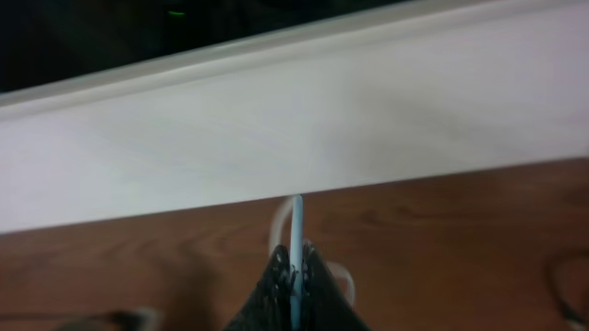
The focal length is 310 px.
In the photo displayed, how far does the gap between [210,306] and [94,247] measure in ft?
1.255

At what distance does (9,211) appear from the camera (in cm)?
77.1

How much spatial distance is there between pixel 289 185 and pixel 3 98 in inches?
22.48

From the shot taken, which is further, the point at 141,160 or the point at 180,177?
the point at 180,177

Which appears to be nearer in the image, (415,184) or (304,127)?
(304,127)

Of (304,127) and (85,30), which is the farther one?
(85,30)

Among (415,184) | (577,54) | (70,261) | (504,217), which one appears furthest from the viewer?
(70,261)

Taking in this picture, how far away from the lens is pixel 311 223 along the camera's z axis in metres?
0.682

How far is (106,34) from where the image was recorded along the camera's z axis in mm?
623

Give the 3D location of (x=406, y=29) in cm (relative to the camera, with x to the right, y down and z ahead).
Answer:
(16.0, -19.5, 43.7)

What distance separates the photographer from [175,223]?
0.764 m

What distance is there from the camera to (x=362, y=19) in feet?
1.466

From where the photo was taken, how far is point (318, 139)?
1.946ft

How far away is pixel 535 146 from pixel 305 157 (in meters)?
0.470

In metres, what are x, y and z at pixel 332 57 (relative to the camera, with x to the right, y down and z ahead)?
(0.058, -0.164, 0.462)

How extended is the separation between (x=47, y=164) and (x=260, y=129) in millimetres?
467

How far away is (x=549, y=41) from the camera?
45.0 centimetres

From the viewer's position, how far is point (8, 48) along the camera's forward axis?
0.628m

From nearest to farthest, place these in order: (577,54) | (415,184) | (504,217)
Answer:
(577,54), (504,217), (415,184)

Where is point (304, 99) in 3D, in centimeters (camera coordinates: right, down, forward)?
(1.7, -11.2, 52.0)

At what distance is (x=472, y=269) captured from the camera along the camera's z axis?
1.825 feet

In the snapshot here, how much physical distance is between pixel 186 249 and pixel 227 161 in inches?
9.59

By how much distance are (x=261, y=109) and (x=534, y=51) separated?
0.431 m
